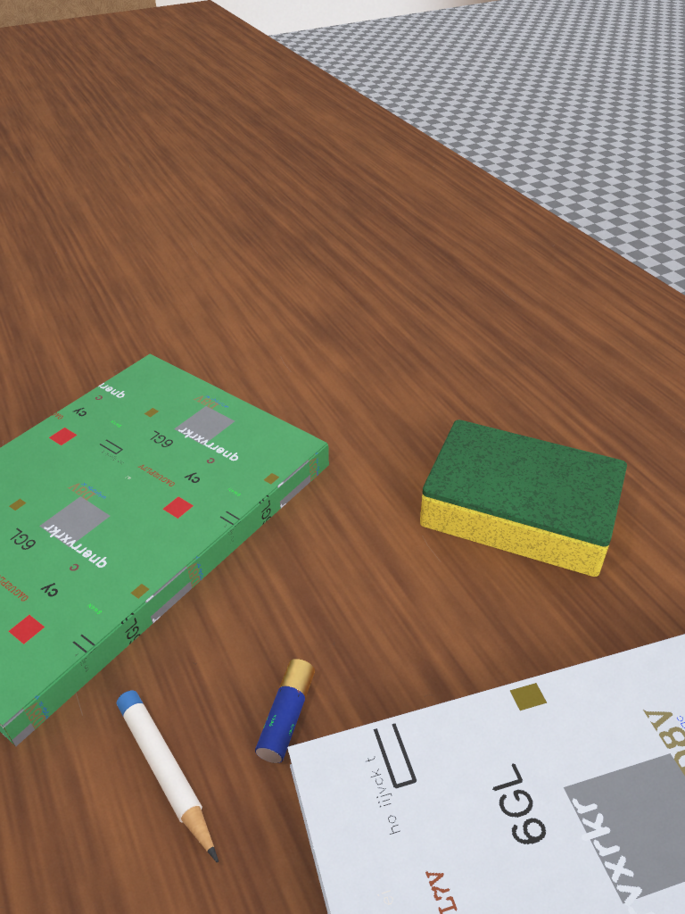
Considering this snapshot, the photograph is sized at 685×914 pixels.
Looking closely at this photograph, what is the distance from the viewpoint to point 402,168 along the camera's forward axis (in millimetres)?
886

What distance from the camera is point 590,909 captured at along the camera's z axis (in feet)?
1.021

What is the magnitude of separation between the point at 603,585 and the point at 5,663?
1.072 ft

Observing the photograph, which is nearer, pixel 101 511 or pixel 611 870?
pixel 611 870

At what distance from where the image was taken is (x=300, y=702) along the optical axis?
387mm

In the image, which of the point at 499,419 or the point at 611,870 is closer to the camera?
the point at 611,870

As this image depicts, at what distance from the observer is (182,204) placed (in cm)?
82.2

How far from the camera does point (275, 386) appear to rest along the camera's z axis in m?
0.592

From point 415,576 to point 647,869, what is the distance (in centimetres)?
18.8

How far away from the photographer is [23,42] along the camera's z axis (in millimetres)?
1265

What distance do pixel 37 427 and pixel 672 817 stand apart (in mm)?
435

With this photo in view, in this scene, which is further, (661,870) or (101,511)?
(101,511)

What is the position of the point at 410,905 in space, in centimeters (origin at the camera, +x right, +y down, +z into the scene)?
(2.7, 17.9, 31.3)

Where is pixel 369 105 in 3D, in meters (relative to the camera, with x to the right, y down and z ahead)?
(0.036, -0.464, 1.035)

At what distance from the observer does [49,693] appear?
1.268ft

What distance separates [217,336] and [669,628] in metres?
0.402

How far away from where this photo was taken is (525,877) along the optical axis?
1.049 ft

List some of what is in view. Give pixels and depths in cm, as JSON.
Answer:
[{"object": "marker", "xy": [165, 768], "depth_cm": 36.2}, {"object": "battery", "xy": [284, 711], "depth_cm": 38.0}]
